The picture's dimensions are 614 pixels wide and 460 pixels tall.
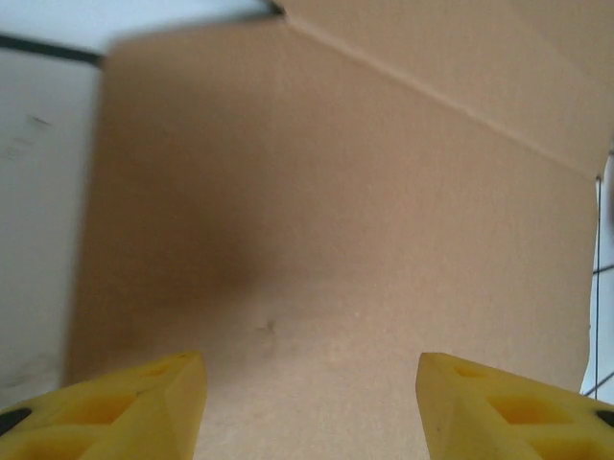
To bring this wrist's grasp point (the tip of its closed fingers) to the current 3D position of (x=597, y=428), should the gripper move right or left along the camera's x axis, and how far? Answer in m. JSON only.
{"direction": "right", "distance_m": 0.045}

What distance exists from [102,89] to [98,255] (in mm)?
44

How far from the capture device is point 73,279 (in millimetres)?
97

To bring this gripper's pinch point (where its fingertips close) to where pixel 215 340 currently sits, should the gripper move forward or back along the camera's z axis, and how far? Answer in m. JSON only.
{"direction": "forward", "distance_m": 0.027}

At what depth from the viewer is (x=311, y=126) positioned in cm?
14.0

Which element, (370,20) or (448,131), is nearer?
(370,20)

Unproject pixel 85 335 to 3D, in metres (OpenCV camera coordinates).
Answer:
(-0.058, 0.027, 0.100)

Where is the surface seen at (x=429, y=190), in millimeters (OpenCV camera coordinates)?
(59, -20, 181)

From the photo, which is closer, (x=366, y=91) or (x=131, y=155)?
(x=131, y=155)

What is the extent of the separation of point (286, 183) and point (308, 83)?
38 mm

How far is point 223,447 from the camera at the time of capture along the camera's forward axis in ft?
0.40

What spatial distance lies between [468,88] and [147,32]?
159 mm

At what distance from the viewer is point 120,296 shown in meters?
0.10

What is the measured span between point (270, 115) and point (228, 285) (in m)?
0.06

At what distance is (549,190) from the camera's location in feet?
0.84

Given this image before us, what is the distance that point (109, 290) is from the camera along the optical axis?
0.10 m

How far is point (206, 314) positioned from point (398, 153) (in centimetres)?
10.6

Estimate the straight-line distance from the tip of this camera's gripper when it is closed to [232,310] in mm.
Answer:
40

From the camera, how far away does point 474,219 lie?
204mm

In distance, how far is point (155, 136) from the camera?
0.356 feet

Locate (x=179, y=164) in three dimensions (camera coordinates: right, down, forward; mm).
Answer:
(-37, -20, 113)

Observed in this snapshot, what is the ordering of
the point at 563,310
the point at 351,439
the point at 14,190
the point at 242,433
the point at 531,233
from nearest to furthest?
1. the point at 14,190
2. the point at 242,433
3. the point at 351,439
4. the point at 531,233
5. the point at 563,310

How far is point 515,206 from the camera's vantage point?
0.23 m

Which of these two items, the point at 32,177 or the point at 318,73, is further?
the point at 318,73

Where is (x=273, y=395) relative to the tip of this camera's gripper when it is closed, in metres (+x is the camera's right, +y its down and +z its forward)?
(-0.012, 0.023, 0.039)

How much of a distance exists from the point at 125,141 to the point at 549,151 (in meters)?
0.26

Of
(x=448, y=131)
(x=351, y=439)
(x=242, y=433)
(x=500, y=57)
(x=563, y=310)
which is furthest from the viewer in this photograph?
(x=563, y=310)
